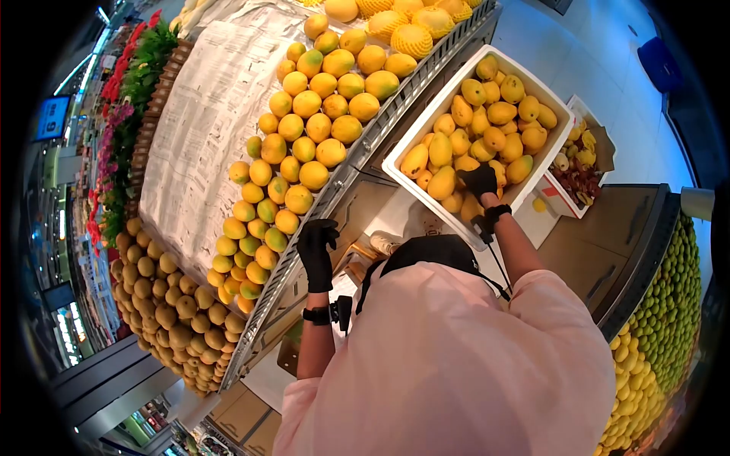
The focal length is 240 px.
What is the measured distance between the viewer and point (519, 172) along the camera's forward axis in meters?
0.549

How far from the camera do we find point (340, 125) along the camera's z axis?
1.559ft

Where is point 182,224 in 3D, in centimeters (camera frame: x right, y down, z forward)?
(-73.1, -5.5, 67.3)

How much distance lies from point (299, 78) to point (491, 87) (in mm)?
523

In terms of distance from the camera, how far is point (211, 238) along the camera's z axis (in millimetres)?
696

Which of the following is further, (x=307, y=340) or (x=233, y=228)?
(x=233, y=228)

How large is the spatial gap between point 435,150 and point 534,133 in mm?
306

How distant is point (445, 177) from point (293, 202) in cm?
41.6

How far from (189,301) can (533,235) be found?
1849mm

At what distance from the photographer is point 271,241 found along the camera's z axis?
574 millimetres

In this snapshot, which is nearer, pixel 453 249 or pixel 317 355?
pixel 317 355

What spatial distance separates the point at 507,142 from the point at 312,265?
59.6cm

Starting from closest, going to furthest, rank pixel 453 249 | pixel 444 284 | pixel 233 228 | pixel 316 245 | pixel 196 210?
pixel 444 284
pixel 316 245
pixel 453 249
pixel 233 228
pixel 196 210

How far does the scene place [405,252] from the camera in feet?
1.698

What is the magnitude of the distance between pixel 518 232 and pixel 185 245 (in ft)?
3.476

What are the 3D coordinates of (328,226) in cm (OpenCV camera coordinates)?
(-9.0, -2.3, 45.1)

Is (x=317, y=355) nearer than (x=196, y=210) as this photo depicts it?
Yes

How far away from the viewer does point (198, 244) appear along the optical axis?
0.705 metres

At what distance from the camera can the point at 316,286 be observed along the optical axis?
44.3cm

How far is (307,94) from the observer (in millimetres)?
440

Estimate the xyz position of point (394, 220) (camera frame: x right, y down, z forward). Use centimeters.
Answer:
(12.4, -12.1, 152.4)

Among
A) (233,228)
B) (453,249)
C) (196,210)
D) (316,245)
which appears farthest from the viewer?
(196,210)

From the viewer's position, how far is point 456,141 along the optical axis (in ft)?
1.983
